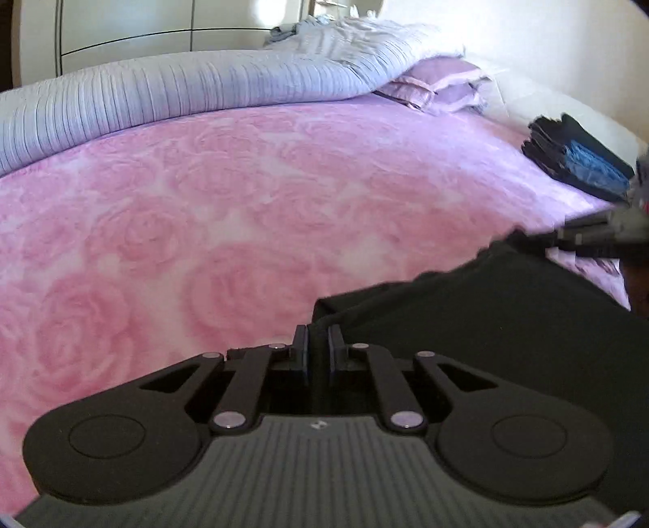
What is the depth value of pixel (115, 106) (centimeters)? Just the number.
41.6
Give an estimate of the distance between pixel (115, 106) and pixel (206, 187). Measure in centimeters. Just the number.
34.0
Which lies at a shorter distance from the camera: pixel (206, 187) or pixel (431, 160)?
pixel (206, 187)
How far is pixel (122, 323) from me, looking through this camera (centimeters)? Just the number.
16.9
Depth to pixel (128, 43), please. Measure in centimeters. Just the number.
111.3
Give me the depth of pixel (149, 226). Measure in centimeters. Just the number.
25.2
